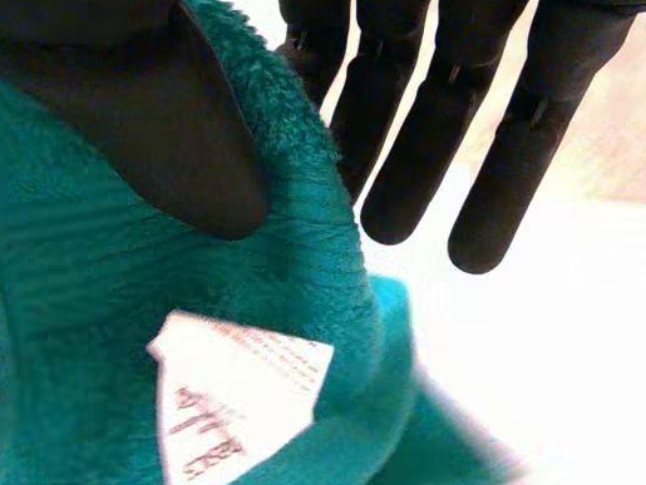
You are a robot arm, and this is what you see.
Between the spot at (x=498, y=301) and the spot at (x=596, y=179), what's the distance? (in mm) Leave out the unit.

359

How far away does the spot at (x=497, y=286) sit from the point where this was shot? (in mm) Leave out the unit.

347

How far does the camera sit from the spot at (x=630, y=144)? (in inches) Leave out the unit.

21.9

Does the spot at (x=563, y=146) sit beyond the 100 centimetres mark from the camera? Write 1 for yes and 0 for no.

0

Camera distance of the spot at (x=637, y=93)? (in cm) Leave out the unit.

54.1

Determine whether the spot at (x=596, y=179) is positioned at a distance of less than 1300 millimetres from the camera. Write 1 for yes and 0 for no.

1

